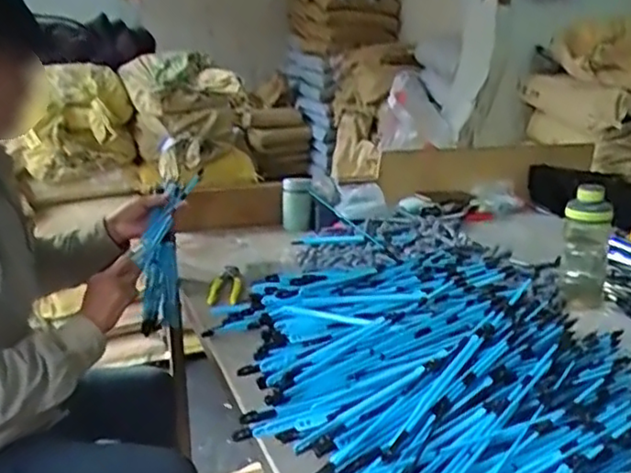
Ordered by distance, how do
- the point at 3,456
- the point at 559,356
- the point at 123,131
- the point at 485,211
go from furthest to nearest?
the point at 123,131 > the point at 485,211 > the point at 3,456 > the point at 559,356

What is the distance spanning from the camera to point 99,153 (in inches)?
85.27

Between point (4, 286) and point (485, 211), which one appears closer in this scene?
point (4, 286)

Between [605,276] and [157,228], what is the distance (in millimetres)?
725

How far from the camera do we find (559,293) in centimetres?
102.3

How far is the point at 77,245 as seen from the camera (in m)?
1.098

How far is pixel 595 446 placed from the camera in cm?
58.1

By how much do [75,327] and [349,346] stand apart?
1.412ft

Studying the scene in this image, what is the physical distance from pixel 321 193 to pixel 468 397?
927 mm

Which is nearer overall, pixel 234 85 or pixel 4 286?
pixel 4 286

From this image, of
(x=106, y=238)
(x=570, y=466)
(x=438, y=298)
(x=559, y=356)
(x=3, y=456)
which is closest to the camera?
(x=570, y=466)

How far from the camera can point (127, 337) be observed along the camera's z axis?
2.281m

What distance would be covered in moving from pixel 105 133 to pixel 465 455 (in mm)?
1832

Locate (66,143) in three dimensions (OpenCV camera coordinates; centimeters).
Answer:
(-80.4, -30.0, 209.2)

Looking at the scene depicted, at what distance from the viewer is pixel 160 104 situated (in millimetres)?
2167

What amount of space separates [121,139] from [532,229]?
138.6 centimetres

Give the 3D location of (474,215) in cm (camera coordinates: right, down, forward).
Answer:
(37.9, -4.9, 154.3)

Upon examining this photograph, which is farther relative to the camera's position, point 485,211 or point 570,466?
point 485,211

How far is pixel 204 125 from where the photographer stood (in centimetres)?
224.1

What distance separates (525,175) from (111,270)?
44.46 inches

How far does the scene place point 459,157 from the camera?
64.69 inches

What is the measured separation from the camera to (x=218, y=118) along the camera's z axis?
233.3 centimetres

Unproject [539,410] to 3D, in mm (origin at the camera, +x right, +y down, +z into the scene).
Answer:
(211, 164, 610)
